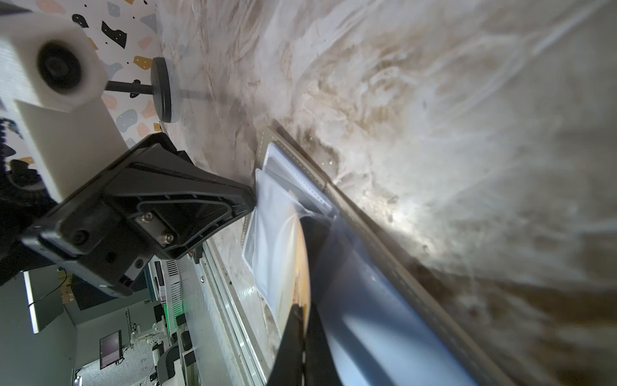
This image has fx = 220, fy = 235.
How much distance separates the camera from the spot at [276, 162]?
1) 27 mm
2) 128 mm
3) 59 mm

2

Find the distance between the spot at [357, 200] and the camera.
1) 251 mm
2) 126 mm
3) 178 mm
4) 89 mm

4

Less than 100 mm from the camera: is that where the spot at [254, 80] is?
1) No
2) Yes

1

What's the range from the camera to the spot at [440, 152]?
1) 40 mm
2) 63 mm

2

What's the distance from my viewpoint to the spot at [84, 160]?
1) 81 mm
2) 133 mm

2

